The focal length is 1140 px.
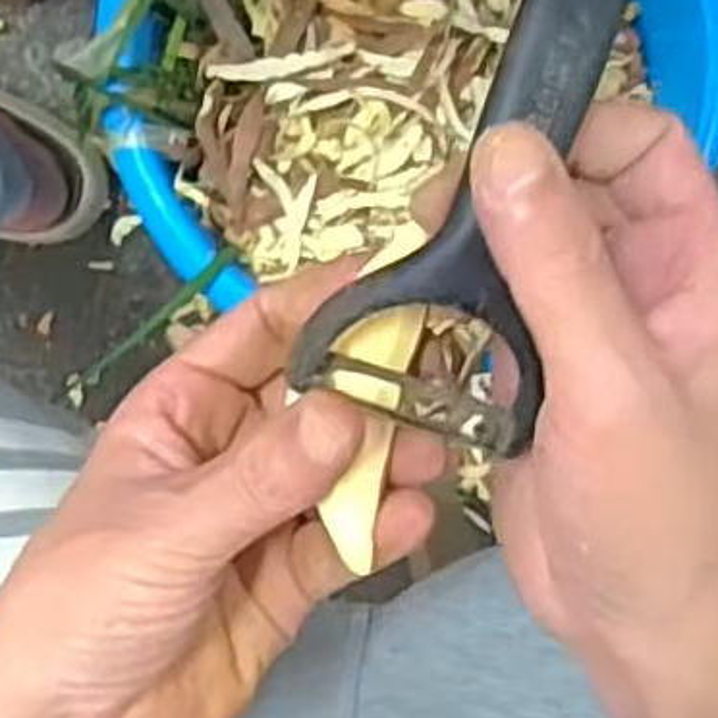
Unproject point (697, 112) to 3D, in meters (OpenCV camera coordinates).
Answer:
(0.191, -0.138, 0.623)

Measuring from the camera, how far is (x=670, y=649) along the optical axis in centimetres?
25.7

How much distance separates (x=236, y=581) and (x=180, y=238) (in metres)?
0.316

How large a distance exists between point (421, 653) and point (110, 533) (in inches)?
6.50

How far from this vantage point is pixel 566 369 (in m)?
0.240

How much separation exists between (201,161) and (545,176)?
41.7cm

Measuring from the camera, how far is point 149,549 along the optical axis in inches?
11.20

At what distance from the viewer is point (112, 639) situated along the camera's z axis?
0.940ft

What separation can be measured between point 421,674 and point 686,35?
0.401 meters

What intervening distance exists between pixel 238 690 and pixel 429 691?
114 mm

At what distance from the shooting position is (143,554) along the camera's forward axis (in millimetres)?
285

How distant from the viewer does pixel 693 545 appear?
25.0cm

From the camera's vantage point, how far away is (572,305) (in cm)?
23.7

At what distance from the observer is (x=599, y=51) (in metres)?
0.252

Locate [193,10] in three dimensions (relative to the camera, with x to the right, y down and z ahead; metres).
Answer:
(-0.091, -0.193, 0.626)

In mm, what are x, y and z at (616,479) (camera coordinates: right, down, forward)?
(55, 25, 242)

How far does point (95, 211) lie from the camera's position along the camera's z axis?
2.888 ft
